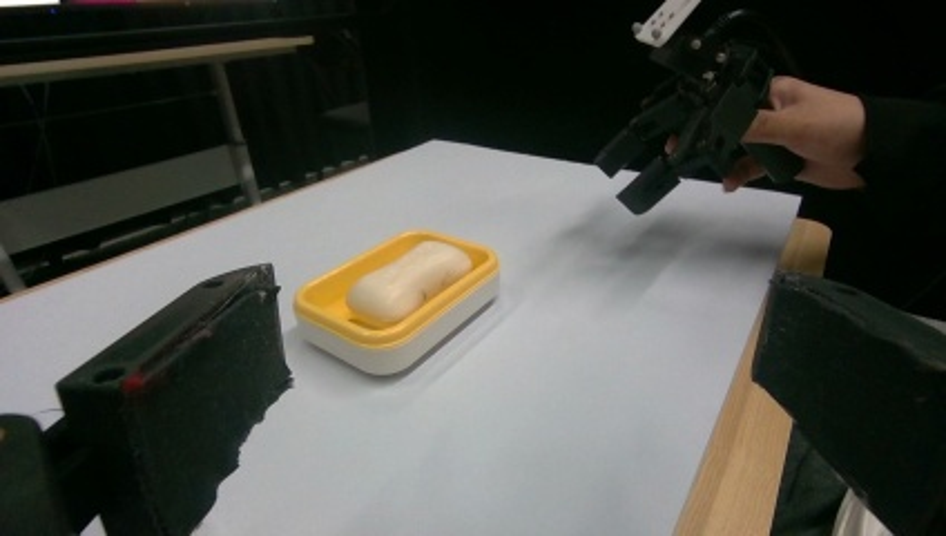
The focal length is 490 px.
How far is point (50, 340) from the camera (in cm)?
34.8
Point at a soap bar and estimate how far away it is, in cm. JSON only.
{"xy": [396, 289], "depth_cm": 31.1}
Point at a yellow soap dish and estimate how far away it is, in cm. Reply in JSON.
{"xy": [380, 351], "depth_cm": 27.8}
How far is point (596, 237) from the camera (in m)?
0.45
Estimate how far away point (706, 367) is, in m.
0.29
